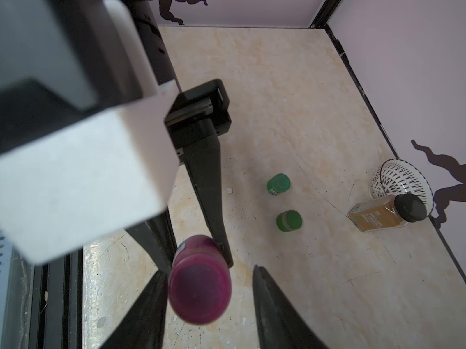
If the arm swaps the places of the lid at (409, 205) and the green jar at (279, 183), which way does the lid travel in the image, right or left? Left
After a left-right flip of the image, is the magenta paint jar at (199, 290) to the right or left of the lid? Right
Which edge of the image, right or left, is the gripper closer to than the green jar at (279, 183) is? Left
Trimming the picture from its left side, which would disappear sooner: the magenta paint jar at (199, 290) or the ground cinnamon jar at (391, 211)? The magenta paint jar
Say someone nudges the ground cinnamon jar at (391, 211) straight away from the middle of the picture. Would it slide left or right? Right
